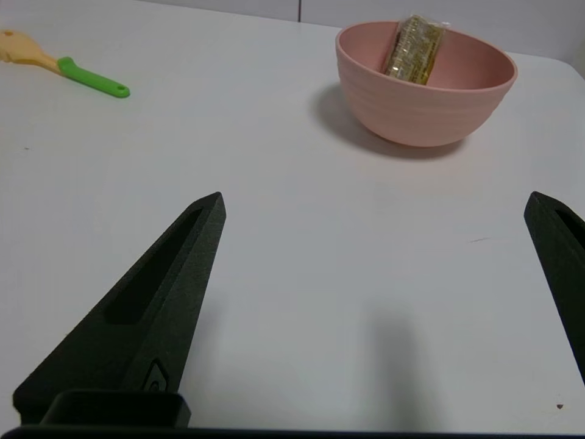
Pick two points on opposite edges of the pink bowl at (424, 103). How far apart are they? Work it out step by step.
Physical size: about 12.7 cm
Edges: (338, 73), (502, 99)
Size in pixels = sqrt((502 - 338)^2 + (99 - 73)^2) = 166 px
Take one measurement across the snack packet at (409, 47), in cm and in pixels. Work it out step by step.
Physical size: about 3.8 cm
Edges: (394, 42), (435, 56)
Size in pixels = sqrt((435 - 394)^2 + (56 - 42)^2) = 43 px
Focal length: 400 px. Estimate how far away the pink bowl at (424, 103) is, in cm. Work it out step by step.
Depth = focal length * physical size / size in pixels = 400 * 12.7 / 166 = 30.6 cm
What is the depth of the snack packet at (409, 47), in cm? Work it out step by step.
Depth = focal length * physical size / size in pixels = 400 * 3.8 / 43 = 35.3 cm
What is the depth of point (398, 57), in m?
0.337
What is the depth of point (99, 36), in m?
0.464
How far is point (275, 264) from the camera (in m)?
0.239
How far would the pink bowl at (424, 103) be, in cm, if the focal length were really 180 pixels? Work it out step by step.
Depth = focal length * physical size / size in pixels = 180 * 12.7 / 166 = 13.8 cm
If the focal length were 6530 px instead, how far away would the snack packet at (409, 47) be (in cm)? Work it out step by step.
Depth = focal length * physical size / size in pixels = 6530 * 3.8 / 43 = 577.1 cm
